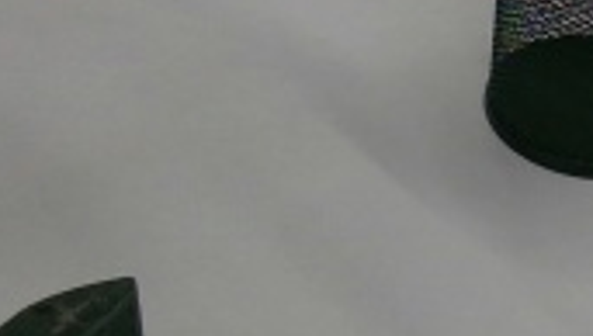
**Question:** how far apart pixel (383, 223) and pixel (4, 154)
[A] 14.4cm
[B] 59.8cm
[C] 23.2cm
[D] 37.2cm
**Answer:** [A]

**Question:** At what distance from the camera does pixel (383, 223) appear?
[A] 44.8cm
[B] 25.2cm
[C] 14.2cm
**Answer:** [B]

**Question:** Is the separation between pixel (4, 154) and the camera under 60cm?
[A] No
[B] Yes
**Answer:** [B]

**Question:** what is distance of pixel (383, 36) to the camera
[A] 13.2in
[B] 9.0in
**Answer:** [A]

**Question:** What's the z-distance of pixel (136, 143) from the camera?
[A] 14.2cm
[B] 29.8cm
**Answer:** [B]

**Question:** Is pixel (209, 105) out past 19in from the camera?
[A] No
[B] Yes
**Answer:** [A]

